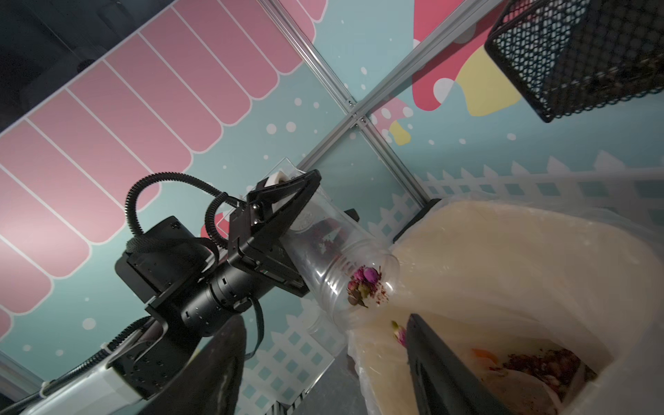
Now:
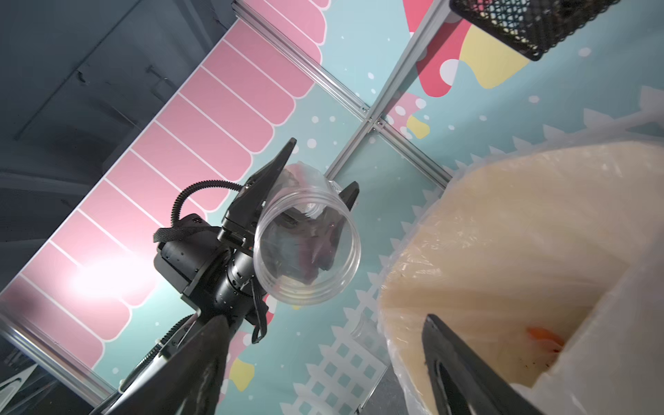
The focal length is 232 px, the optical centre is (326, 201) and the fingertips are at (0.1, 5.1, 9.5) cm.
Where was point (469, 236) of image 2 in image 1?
[442, 265]
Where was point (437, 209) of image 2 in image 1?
[417, 232]
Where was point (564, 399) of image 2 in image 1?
out of view
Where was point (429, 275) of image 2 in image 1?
[400, 296]
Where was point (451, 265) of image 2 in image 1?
[422, 289]
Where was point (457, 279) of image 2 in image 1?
[424, 302]
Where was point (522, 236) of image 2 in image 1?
[493, 276]
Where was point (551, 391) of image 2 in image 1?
out of view
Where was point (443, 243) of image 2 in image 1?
[417, 267]
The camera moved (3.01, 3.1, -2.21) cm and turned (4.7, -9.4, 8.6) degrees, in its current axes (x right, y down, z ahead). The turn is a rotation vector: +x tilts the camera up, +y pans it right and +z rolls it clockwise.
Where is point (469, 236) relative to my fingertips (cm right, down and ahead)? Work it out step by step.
In image 1: (442, 265)
Lens distortion: small
With the camera's turn undone = (442, 265) rotated by (-4.7, 9.4, -8.6) degrees = (510, 270)
Parallax in x = 510 - 469 = 41 px
Pixels from centre = 510 - 326 = 184 px
Depth = (focal length * move right - pixels from centre * move ahead) / parallax = (232 * 3.01 - 184 * (-2.21)) / 41 = (698.32 - (-406.64)) / 41 = 1104.96 / 41 = 27.0 cm
Right of the camera: about 16.6 cm
Down from the camera: about 3.8 cm
From the fingertips = (right, down, depth) - fingertips = (16.6, 3.8, 27.0) - (0.1, 5.1, 9.5) = (16.5, -1.3, 17.5) cm
Between the fingers? no
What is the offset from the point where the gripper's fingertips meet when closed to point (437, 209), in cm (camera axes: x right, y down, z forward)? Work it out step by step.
In image 1: (417, 232)
Lens distortion: small
With the camera's turn undone = (417, 232) rotated by (-4.7, 9.4, -8.6) degrees = (471, 237)
Parallax in x = 471 - 437 = 34 px
Pixels from centre = 471 - 326 = 145 px
Depth = (focal length * move right - pixels from centre * move ahead) / parallax = (232 * 3.01 - 145 * (-2.21)) / 34 = (698.32 - (-320.45)) / 34 = 1018.77 / 34 = 30.0 cm
Right of the camera = (x - centre x) * depth / focal length = (437 - 326) * 30.0 / 232 = 14.4 cm
Down from the camera = (y - centre y) * depth / focal length = (209 - 201) * 30.0 / 232 = 1.0 cm
From the fingertips = (right, down, depth) - fingertips = (14.4, 1.0, 30.0) - (0.1, 5.1, 9.5) = (14.3, -4.1, 20.5) cm
Between the fingers? no
